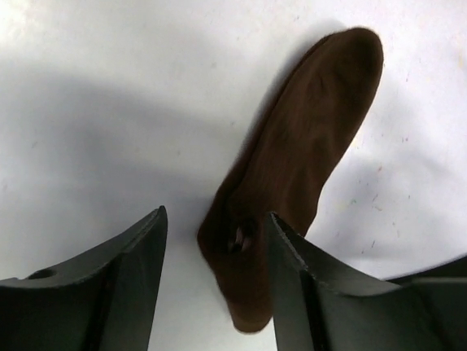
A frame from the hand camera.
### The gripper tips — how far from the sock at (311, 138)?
Roughly 0.096 metres.

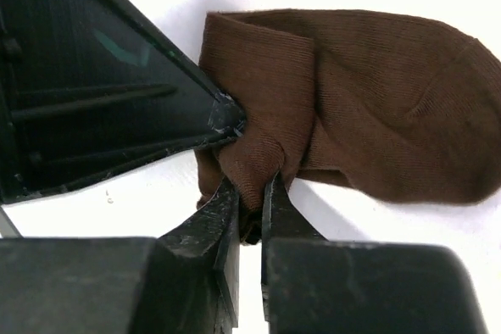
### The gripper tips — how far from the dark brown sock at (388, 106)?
Roughly 0.064 metres.

